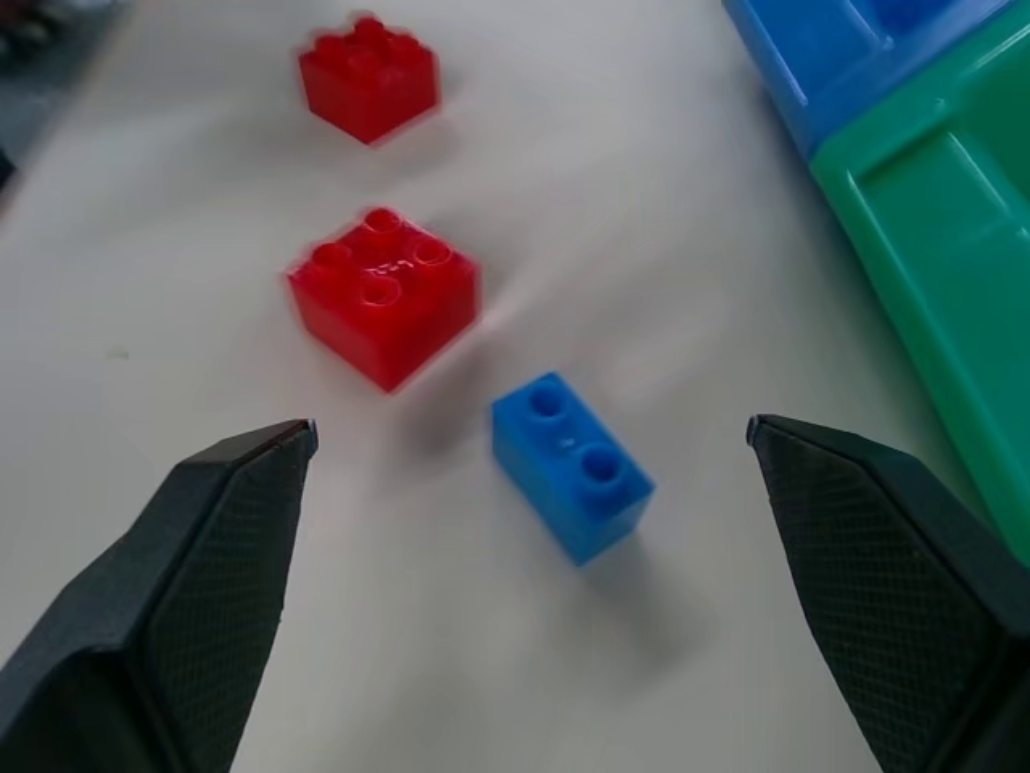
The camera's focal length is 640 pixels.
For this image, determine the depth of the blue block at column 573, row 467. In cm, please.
About 11.7 cm.
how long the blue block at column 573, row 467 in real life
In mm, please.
Somewhere around 36 mm.
